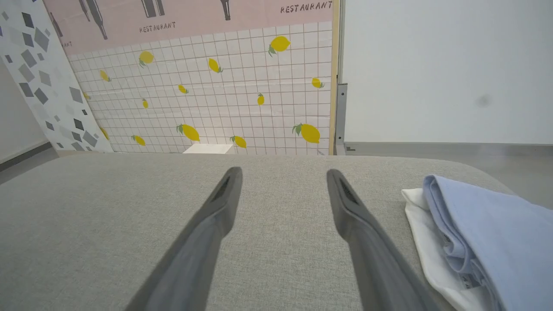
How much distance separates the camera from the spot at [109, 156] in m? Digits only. 0.500
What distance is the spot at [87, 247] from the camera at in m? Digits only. 0.255
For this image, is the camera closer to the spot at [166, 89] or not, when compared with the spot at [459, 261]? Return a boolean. False
